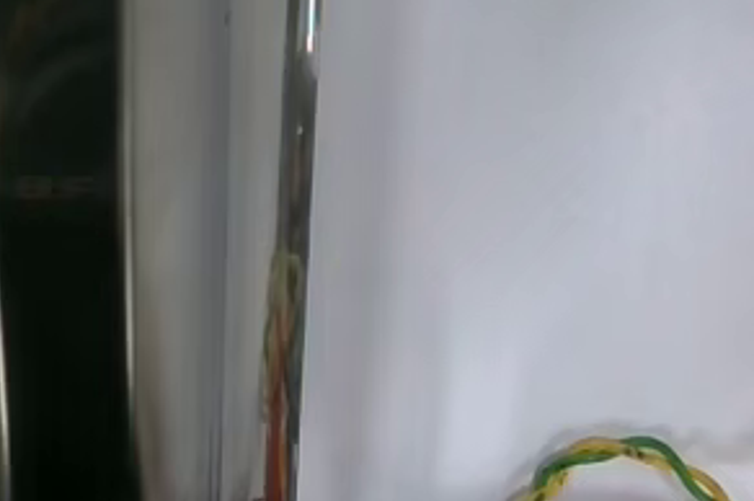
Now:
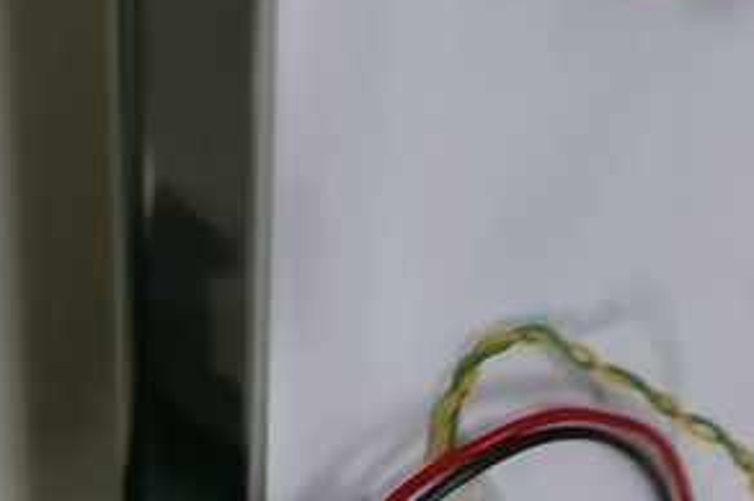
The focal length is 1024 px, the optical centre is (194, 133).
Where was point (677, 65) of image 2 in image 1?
out of view
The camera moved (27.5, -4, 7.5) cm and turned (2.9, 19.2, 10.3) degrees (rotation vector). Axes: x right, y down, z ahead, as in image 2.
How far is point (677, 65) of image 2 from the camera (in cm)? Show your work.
In image 1: out of view, so can't triangulate
Estimated depth ≈ 13.3 cm
